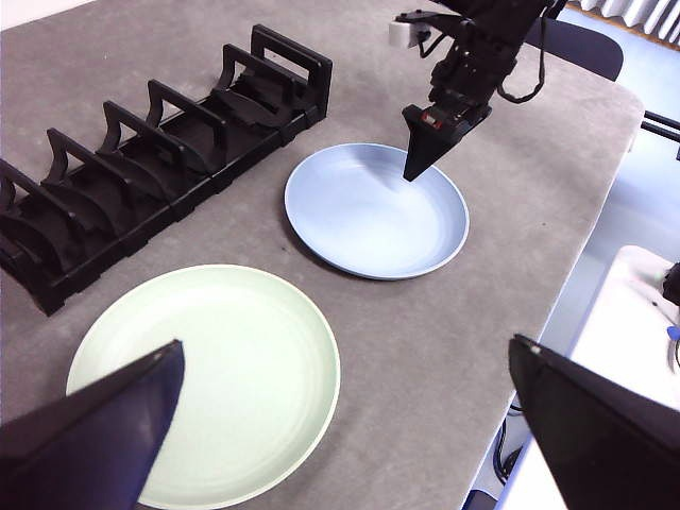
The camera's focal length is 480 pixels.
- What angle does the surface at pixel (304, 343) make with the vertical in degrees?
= 61
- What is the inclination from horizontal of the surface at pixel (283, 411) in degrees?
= 9
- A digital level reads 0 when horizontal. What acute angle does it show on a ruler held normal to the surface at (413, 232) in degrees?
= 89
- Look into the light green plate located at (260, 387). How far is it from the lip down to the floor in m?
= 0.02
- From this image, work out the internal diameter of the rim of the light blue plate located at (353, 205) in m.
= 0.19
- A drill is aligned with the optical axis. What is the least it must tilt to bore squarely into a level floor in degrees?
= 40
